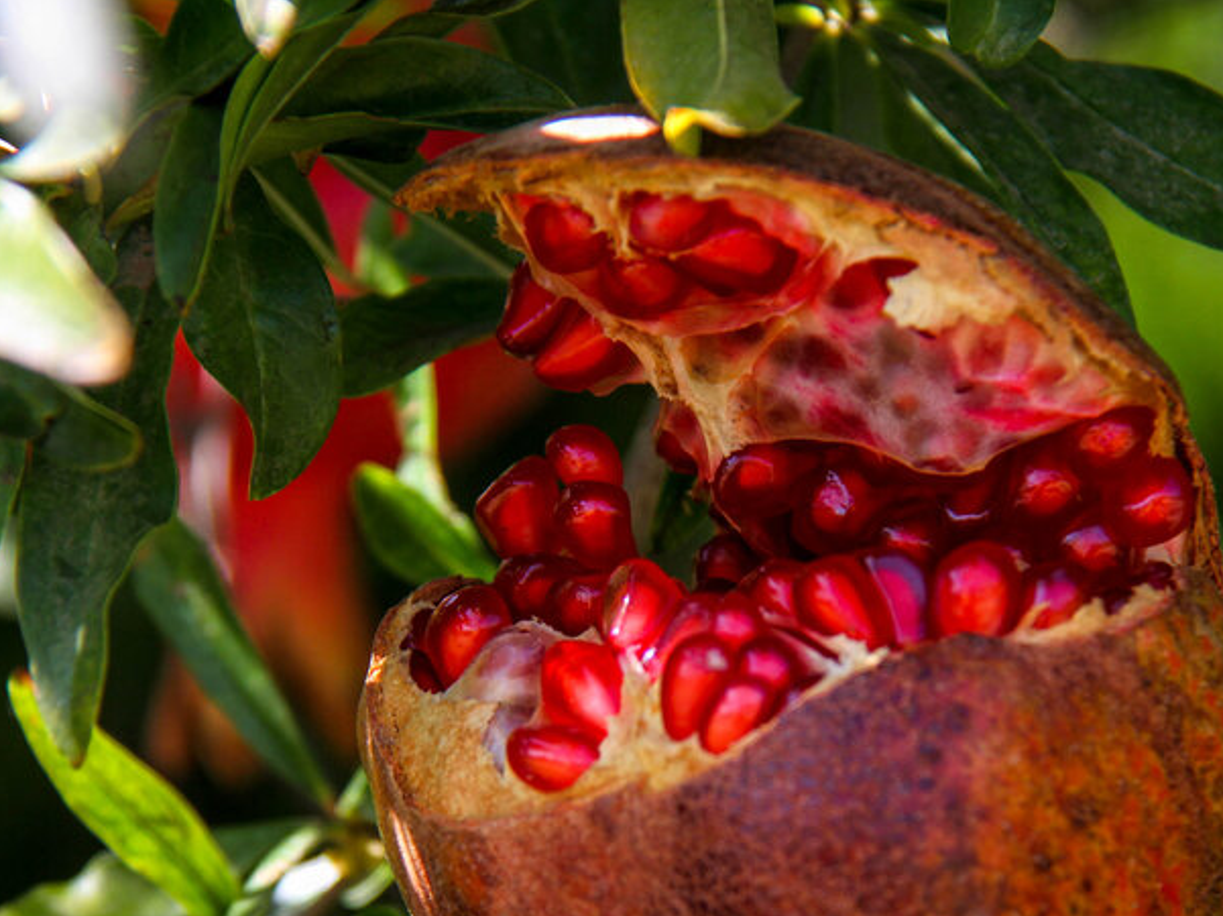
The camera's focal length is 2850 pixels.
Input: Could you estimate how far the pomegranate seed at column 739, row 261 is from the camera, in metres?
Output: 0.27m
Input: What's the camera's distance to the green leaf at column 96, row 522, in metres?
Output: 0.26m
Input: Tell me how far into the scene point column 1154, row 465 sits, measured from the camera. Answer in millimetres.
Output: 276mm
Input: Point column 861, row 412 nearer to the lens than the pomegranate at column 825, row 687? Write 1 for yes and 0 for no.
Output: 0
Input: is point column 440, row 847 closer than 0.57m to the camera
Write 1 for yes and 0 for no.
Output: 1
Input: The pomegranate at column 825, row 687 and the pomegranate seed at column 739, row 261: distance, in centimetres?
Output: 5cm
